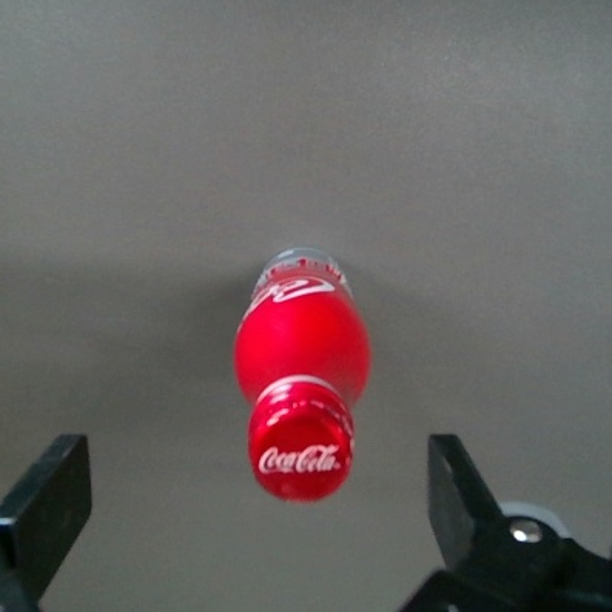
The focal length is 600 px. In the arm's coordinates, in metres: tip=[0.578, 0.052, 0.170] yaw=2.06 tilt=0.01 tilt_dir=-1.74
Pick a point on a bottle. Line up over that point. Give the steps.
Bottle: at (301, 342)
Where the gripper would land: (252, 446)
Gap right in the image ≈ 0.013 m
Gap up in the image ≈ 0.017 m
Image right, in the arm's axes = (cos(yaw), sin(yaw)) = (cos(2.06), sin(2.06)) = (-0.470, 0.883)
Image up, in the arm's axes = (-sin(yaw), cos(yaw)) = (-0.883, -0.470)
Move = gap right · image right + gap up · image up = 0.013 · (-0.470, 0.883) + 0.017 · (-0.883, -0.470) = (-0.021, 0.003) m
New position = tip + move = (0.578, 0.052) + (-0.021, 0.003) = (0.557, 0.055) m
Length of the move = √((-0.021)² + 0.003²) = 0.021 m
Lined up before the move (within 0.02 m)? 0.021 ≥ 0.02, so no
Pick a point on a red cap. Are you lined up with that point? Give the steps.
Red cap: at (301, 427)
Where the gripper would land: (252, 446)
Gap right in the image ≈ 0.013 m
Gap up in the image ≈ 0.009 m
Image right, in the arm's axes = (cos(yaw), sin(yaw)) = (cos(2.06), sin(2.06)) = (-0.470, 0.883)
Image up, in the arm's axes = (-sin(yaw), cos(yaw)) = (-0.883, -0.470)
Move = gap right · image right + gap up · image up = 0.013 · (-0.470, 0.883) + 0.009 · (-0.883, -0.470) = (-0.014, 0.007) m
New position = tip + move = (0.578, 0.052) + (-0.014, 0.007) = (0.564, 0.059) m
Length of the move = √((-0.014)² + 0.007²) = 0.016 m
Lined up (within 0.02 m)? 0.016 < 0.02, so yes
